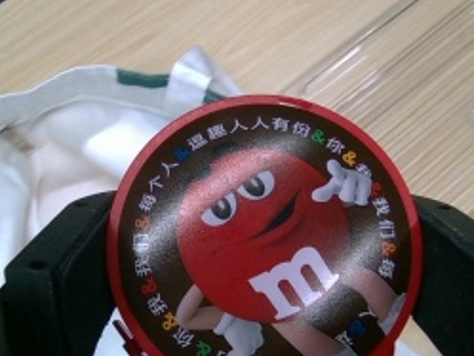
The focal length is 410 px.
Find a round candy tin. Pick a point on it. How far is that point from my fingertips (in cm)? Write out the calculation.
Where the fingertips would meet: at (267, 244), depth ≈ 11.2 cm
Round candy tin: at (265, 231), depth ≈ 7.5 cm
Ahead = object depth - fingertip depth = 7.5 - 11.2 = -3.7 cm
Right of the fingertips ≈ -0.4 cm
Down from the fingertips ≈ -0.5 cm
Total distance = √(ahead² + right² + down²) = √((-3.7)² + (-0.4)² + (-0.5)²) = 3.8 cm
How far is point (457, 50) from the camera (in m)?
0.324
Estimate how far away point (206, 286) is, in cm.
7.4
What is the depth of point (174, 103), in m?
0.252
